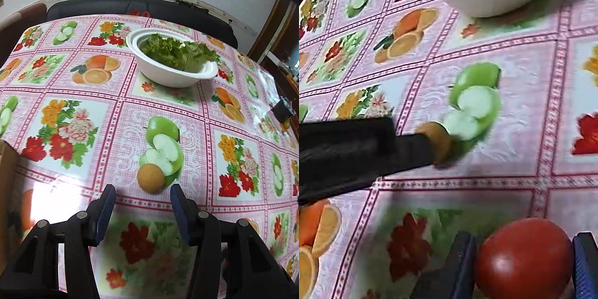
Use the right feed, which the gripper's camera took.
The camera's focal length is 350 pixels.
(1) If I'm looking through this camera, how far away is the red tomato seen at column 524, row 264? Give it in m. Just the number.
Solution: 0.103
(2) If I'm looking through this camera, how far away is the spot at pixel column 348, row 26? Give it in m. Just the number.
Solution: 0.470
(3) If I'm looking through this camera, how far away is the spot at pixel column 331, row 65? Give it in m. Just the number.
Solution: 0.433
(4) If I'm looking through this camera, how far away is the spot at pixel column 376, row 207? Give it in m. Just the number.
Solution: 0.234
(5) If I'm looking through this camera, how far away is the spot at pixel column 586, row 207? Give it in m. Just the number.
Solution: 0.157
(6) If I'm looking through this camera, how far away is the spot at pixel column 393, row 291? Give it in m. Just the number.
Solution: 0.187
